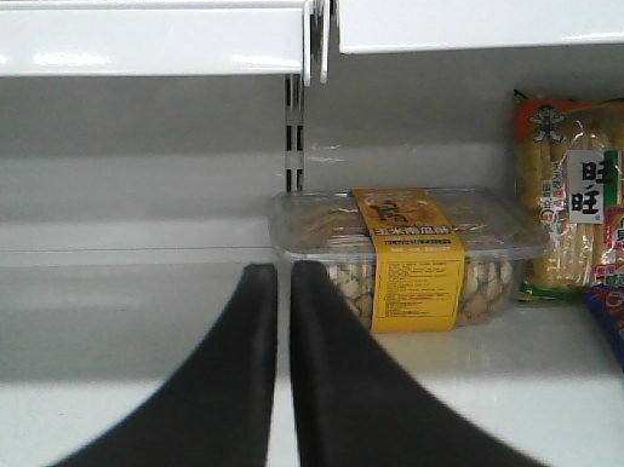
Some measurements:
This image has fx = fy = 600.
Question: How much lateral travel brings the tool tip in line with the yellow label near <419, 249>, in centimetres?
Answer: Right: 11.9 cm.

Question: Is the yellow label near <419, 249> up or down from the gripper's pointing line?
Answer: Down.

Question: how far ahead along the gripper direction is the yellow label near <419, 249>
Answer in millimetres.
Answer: 332 mm.

